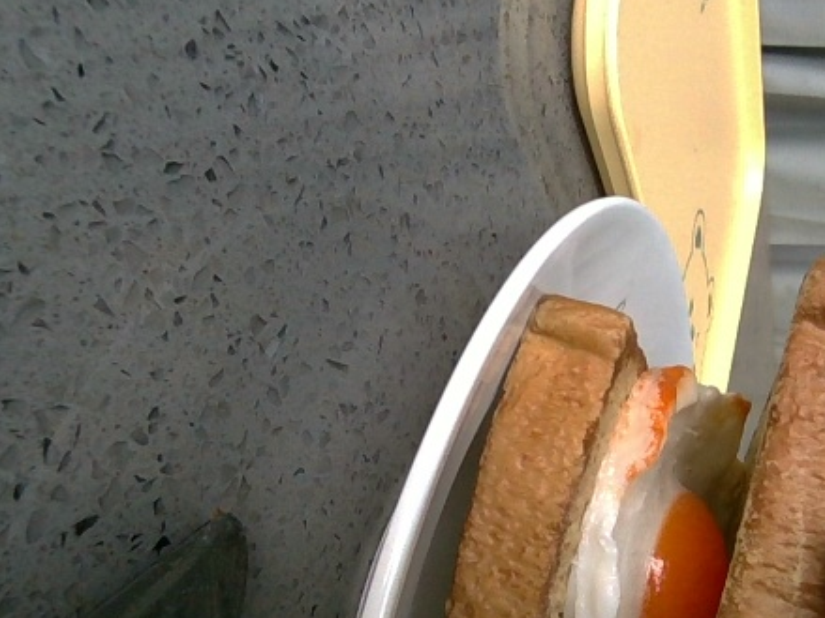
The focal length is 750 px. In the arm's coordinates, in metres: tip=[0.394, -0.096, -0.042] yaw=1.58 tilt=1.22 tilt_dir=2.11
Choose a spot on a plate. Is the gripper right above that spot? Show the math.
Plate: pixel (609, 254)
Spot straight below the gripper: (296, 511)
Offset right in the picture ~ 0.053 m
Offset up in the picture ~ 0.047 m
Picture right, in the arm's axes = (cos(yaw), sin(yaw)) = (cos(1.58), sin(1.58)) = (-0.009, 1.000)
Picture up, in the arm's axes = (-sin(yaw), cos(yaw)) = (-1.000, -0.009)
Move = offset right * picture right + offset up * picture up = 0.053 * (-0.009, 1.000) + 0.047 * (-1.000, -0.009) = (-0.047, 0.053) m
Target = tip + move = (0.394, -0.096) + (-0.047, 0.053) = (0.347, -0.043) m
Distance to move = sqrt((-0.047)**2 + 0.053**2) = 0.071 m
Lined up (within 0.02 m)? 0.071 >= 0.02, so no
